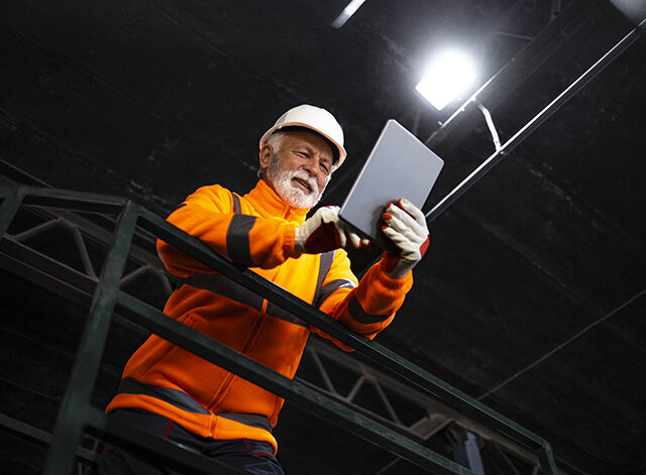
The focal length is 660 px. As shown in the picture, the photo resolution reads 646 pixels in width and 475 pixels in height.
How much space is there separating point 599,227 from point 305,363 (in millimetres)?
3308

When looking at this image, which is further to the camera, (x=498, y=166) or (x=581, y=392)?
(x=581, y=392)

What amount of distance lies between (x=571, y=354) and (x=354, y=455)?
2.89 m

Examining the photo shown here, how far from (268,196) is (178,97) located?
115 inches

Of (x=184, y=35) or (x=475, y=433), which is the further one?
(x=475, y=433)

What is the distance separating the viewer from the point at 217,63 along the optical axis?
16.2ft

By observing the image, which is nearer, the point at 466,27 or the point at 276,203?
the point at 276,203

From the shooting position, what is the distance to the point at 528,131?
4.66 meters

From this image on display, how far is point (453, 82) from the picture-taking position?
4859mm

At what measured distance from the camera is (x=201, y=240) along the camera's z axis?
77.0 inches

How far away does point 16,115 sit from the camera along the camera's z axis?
5277mm

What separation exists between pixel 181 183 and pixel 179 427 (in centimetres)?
407

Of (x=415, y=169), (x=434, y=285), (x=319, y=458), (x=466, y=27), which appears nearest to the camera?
(x=415, y=169)

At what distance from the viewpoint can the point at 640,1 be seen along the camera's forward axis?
4355 millimetres

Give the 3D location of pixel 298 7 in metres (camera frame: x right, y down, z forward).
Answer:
(-0.17, -1.62, 4.62)

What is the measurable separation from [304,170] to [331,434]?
5712 millimetres

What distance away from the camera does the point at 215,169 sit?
5578 millimetres

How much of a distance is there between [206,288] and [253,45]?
3111 mm

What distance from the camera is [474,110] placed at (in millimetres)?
4812

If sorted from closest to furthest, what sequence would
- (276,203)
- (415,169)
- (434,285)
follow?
(415,169), (276,203), (434,285)

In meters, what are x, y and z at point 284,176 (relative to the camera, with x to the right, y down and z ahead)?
(-0.15, -0.24, 2.58)

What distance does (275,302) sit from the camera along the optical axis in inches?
74.4

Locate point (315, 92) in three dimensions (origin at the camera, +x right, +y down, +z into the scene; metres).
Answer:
(-0.06, -1.13, 5.09)
